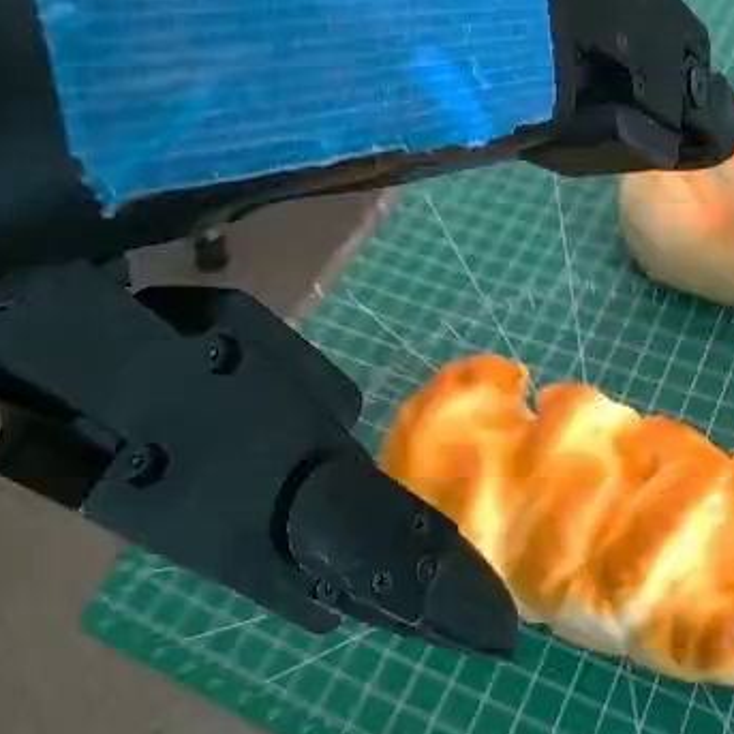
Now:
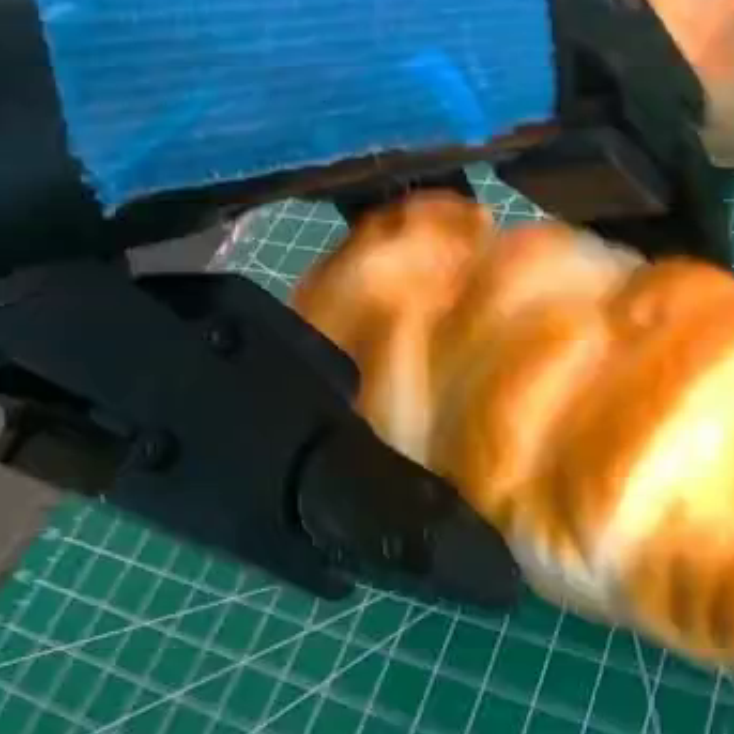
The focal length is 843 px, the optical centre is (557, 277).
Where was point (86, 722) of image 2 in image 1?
[230, 617]
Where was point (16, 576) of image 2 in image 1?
hidden
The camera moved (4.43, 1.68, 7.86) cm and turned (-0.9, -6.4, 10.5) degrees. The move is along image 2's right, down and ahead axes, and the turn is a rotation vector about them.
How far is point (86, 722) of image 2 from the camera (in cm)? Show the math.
Same point in image 1: (230, 617)
Lens distortion: small
Without the rotation = (230, 617) rotated by (0.9, 6.4, -10.5) degrees = (398, 635)
Parallax in x = 398 - 86 = 312 px
Pixels from centre = 398 - 557 = -159 px
Depth = (focal length * move right - pixels from centre * move ahead) / parallax = (843 * 4.43 - (-159) * 7.86) / 312 = (3734.49 - (-1249.74)) / 312 = 4984.23 / 312 = 16.0 cm
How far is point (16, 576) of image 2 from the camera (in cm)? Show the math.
Same point in image 1: hidden, so can't triangulate
Depth: about 18.5 cm
